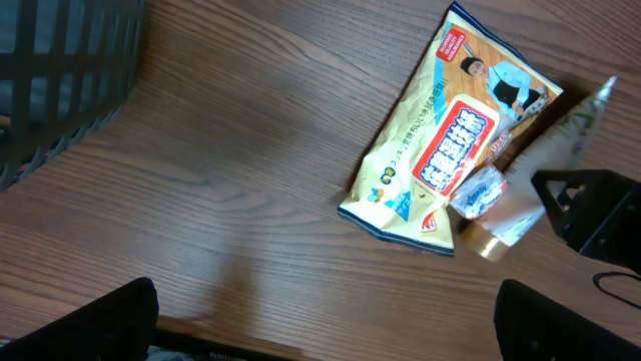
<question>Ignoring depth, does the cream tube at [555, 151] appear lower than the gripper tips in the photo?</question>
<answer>No.</answer>
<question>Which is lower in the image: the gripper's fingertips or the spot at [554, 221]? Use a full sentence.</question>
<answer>The gripper's fingertips are lower in the image.</answer>
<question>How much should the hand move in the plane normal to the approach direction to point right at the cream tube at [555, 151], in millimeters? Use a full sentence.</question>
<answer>It's 246 mm right and 50 mm down in the gripper's frame.</answer>
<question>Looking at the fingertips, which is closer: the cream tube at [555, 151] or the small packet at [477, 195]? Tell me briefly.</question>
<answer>Closer one's the small packet.</answer>
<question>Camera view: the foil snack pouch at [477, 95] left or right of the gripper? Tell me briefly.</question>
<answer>Right, that's it.</answer>
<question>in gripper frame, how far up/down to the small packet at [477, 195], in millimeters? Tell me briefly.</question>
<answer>It's 91 mm down in the gripper's frame.</answer>
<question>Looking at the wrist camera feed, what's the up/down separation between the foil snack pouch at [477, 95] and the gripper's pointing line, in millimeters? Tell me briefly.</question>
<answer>You need 7 mm up.</answer>
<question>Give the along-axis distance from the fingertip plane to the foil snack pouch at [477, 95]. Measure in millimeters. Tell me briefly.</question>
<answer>256 mm in the pointing direction.</answer>
